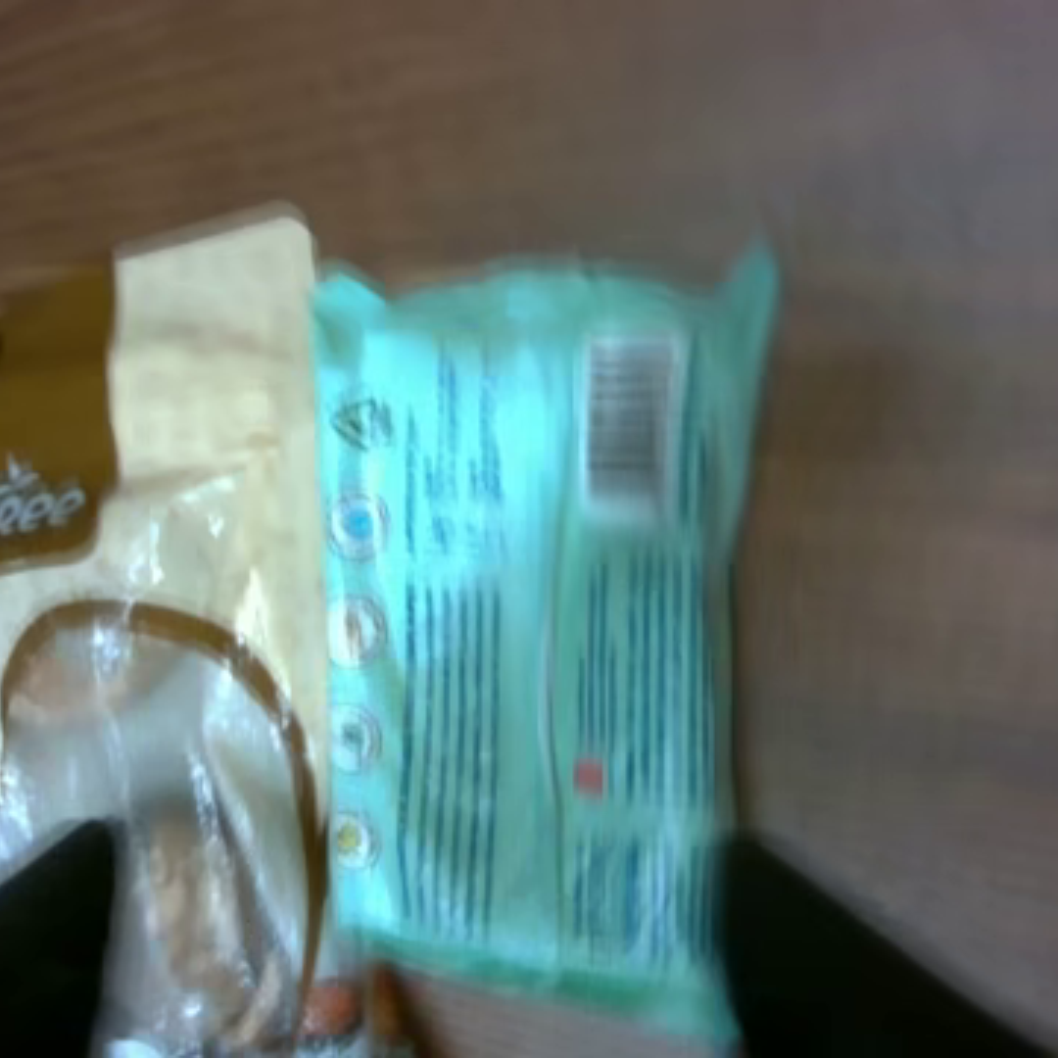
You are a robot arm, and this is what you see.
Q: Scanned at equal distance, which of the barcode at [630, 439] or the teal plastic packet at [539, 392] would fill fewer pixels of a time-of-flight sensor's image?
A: the barcode
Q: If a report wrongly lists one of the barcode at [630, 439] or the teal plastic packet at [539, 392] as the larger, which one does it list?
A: the barcode
